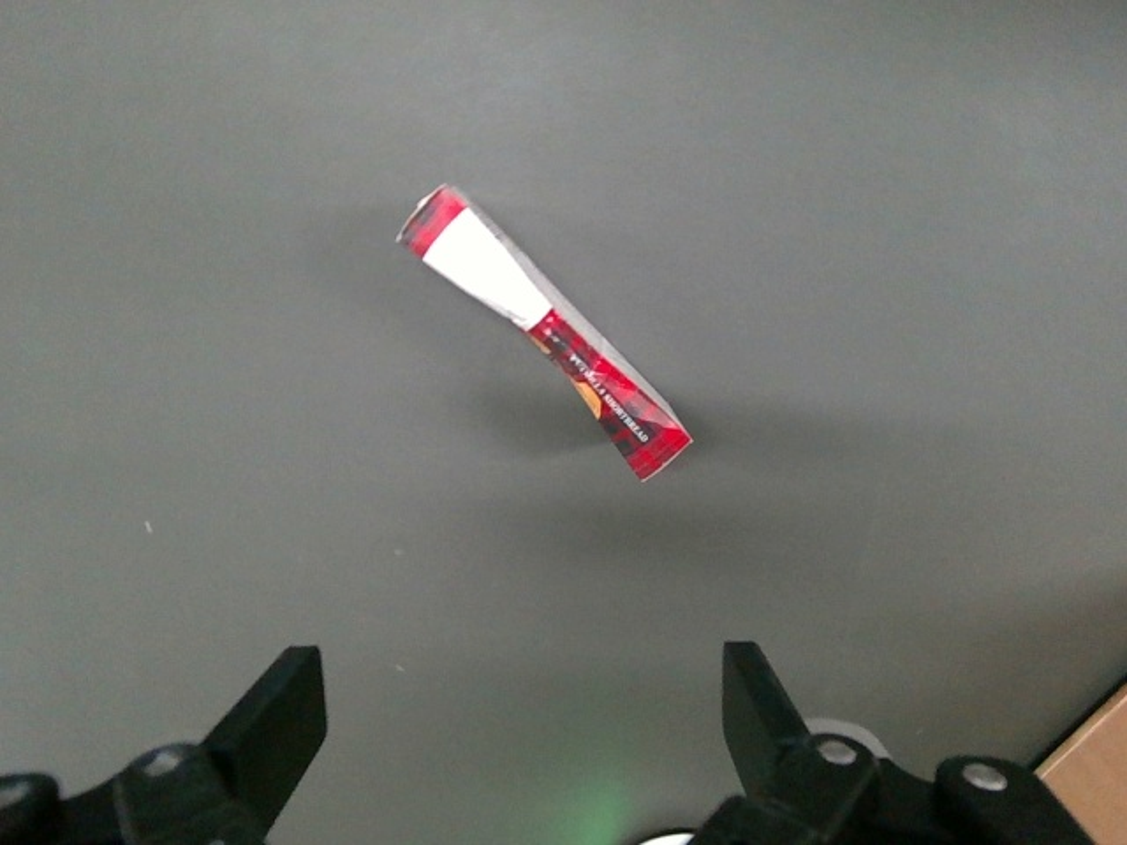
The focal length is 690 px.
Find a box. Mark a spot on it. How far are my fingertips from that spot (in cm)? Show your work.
Where the fingertips would meet: at (518, 650), depth ≈ 16.3 cm
Box: at (545, 333), depth ≈ 39.4 cm
Ahead = object depth − fingertip depth = 39.4 − 16.3 = 23.1 cm
Right of the fingertips ≈ -0.2 cm
Down from the fingertips ≈ -10.9 cm
Straight-line distance = √(ahead² + right² + down²) = √(23.1² + (-0.2)² + (-10.9)²) = 25.5 cm
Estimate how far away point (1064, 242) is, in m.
0.483
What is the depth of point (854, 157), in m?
0.468
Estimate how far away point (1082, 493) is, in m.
0.541
